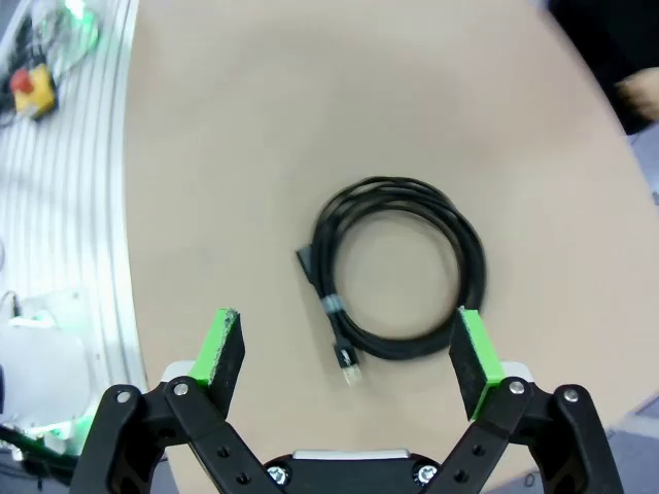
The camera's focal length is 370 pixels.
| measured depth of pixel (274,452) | 28.1cm |
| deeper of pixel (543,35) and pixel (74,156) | pixel (74,156) |
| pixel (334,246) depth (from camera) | 30.9cm |
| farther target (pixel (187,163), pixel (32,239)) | pixel (32,239) |
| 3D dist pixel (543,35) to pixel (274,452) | 60.8cm |
